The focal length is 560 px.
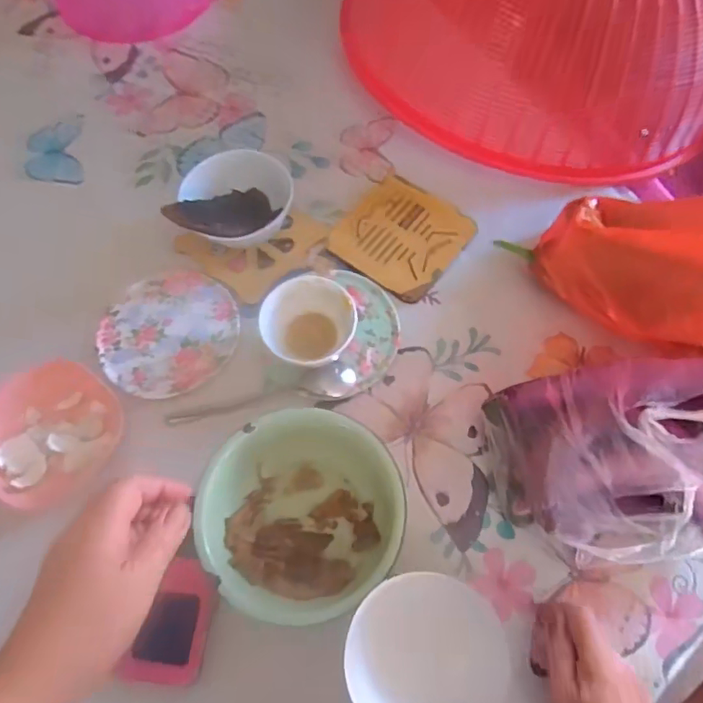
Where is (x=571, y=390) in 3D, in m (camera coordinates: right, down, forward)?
(0.206, 0.037, 0.521)

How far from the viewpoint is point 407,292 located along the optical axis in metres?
0.669

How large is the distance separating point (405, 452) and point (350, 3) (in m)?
0.665

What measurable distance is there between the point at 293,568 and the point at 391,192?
0.476 m

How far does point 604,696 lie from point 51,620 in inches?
15.42

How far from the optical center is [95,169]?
2.587 ft

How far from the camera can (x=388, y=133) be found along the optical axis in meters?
0.790

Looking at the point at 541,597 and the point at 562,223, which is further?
the point at 562,223

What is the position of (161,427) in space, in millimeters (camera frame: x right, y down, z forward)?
(-203, 82, 598)

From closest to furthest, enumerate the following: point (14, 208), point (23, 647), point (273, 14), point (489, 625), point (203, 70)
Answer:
1. point (23, 647)
2. point (489, 625)
3. point (14, 208)
4. point (203, 70)
5. point (273, 14)

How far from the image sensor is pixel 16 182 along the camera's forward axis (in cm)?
76.8

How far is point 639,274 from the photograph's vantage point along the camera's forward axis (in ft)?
1.734

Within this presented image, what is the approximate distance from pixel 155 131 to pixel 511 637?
0.789 m

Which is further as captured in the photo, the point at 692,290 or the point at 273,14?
the point at 273,14

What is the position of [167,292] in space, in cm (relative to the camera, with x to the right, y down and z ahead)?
(-22.3, -7.1, 68.3)

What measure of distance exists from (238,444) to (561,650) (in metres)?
0.335

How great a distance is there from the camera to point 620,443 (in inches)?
18.32

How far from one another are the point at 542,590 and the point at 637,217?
1.361 ft

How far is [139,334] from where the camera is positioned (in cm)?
65.2

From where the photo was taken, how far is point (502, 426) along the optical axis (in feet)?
1.804

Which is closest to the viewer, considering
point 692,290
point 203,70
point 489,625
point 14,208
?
point 489,625

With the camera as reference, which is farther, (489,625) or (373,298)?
(373,298)

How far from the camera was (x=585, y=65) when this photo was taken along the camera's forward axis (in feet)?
2.176
